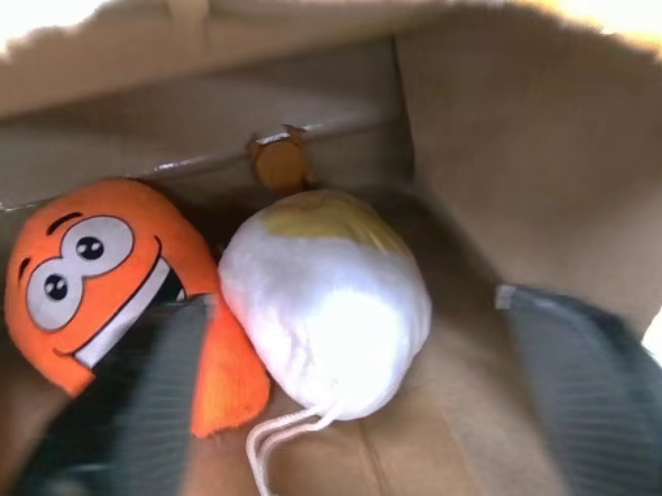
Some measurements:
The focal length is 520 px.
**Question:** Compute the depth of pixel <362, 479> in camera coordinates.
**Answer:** Around 15.1 centimetres.

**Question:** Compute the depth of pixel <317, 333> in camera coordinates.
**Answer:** Around 15.2 centimetres.

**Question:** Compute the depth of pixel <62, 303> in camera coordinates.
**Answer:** Around 17.2 centimetres.

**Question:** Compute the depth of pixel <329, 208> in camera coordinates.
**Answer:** Around 18.5 centimetres.

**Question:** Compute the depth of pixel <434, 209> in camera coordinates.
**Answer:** Around 23.7 centimetres.

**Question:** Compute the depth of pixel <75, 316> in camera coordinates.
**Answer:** Around 17.0 centimetres.

